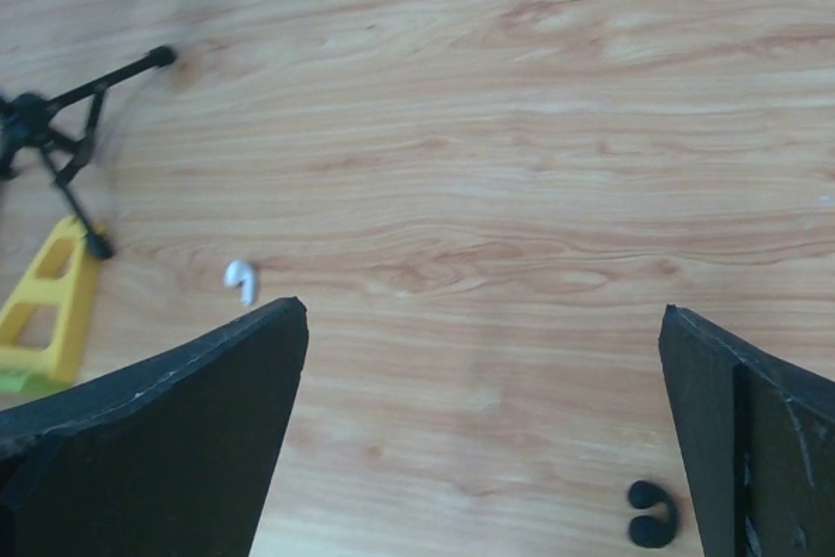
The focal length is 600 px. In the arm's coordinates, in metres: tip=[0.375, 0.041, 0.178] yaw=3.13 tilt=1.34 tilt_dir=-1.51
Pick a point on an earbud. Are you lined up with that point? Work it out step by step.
Earbud: pixel (649, 531)
Spot straight below the gripper: (604, 423)
Offset right in the picture ≈ 0.018 m
Offset up in the picture ≈ -0.048 m
Picture right, in the arm's axes = (cos(yaw), sin(yaw)) = (cos(3.13), sin(3.13)) = (-1.000, 0.012)
Picture up, in the arm's axes = (-sin(yaw), cos(yaw)) = (-0.012, -1.000)
Move = offset right * picture right + offset up * picture up = 0.018 * (-1.000, 0.012) + (-0.048) * (-0.012, -1.000) = (-0.017, 0.048) m
New position = tip + move = (0.375, 0.041) + (-0.017, 0.048) = (0.358, 0.089) m
Length of the move = sqrt((-0.017)^2 + 0.048^2) = 0.051 m
Lined up (within 0.02 m)? 0.051 >= 0.02, so no
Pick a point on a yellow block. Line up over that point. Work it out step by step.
Yellow block: pixel (9, 366)
Spot straight below the gripper: (604, 423)
Offset right in the picture ≈ -0.413 m
Offset up in the picture ≈ 0.056 m
Picture right, in the arm's axes = (cos(yaw), sin(yaw)) = (cos(3.13), sin(3.13)) = (-1.000, 0.012)
Picture up, in the arm's axes = (-sin(yaw), cos(yaw)) = (-0.012, -1.000)
Move = offset right * picture right + offset up * picture up = -0.413 * (-1.000, 0.012) + 0.056 * (-0.012, -1.000) = (0.412, -0.061) m
New position = tip + move = (0.375, 0.041) + (0.412, -0.061) = (0.787, -0.020) m
Length of the move = sqrt(0.412^2 + (-0.061)^2) = 0.416 m
Lined up to begin with (within 0.02 m)? 0.416 >= 0.02, so no
